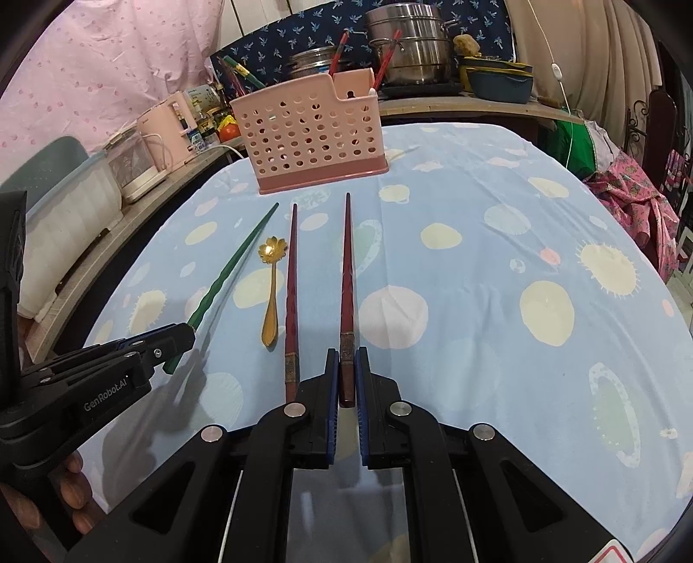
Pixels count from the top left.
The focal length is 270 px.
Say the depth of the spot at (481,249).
18.8 cm

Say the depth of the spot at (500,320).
14.5 cm

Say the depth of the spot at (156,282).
26.6 cm

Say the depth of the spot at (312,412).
7.6 cm

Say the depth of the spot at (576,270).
15.2 cm

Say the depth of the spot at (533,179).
25.0 cm

